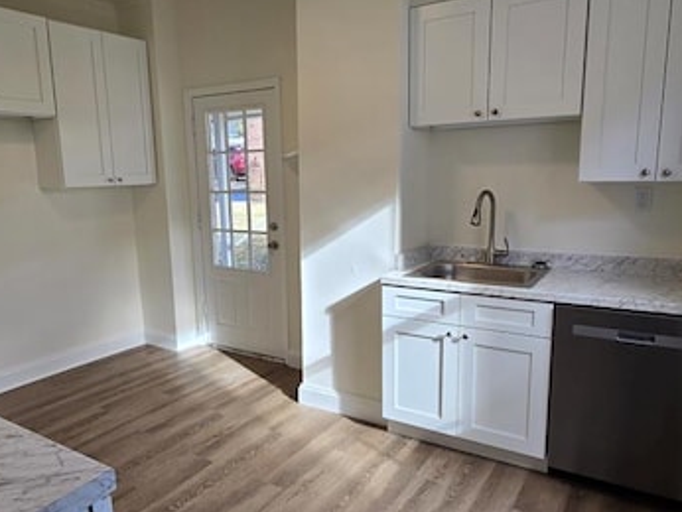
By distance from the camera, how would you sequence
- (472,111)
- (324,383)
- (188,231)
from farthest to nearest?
(188,231) → (324,383) → (472,111)

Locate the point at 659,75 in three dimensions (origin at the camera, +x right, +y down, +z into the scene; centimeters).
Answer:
(131, -74, 229)

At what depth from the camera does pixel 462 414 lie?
8.67 ft

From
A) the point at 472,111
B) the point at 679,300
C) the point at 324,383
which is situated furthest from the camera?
the point at 324,383

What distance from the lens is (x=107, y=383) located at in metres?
3.64

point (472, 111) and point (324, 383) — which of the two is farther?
point (324, 383)

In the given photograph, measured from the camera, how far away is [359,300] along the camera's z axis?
3037 mm

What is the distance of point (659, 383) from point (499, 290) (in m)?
0.70

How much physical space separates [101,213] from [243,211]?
1.11 meters

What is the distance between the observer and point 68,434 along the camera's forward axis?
295cm

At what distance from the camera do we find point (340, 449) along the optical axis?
2785 mm

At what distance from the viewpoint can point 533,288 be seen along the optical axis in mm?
2416

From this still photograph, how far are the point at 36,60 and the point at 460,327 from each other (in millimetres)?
3021

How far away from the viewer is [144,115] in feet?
13.1

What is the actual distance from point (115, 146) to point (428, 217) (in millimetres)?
2294

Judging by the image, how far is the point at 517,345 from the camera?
245 centimetres

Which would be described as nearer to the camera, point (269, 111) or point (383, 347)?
point (383, 347)

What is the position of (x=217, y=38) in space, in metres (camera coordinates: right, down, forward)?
(-0.91, -1.59, 3.90)

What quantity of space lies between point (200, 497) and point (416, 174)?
1.95 meters

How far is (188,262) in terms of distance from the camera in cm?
429

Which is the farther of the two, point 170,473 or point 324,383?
point 324,383

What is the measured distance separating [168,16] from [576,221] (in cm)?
321

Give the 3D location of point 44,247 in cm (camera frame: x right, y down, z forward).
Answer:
(-212, -6, 373)
